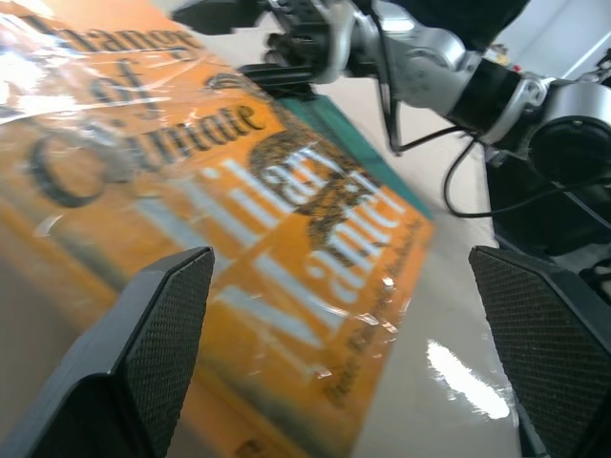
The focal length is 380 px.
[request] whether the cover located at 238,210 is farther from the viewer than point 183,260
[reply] Yes
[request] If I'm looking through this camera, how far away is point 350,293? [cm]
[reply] Looks like 16.7 centimeters.
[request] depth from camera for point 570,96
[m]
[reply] Estimated at 0.282 meters.
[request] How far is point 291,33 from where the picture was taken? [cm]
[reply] Close to 29.2 centimeters.
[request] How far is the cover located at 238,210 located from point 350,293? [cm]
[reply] Just about 6.1 centimeters.
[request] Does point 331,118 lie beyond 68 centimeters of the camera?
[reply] No
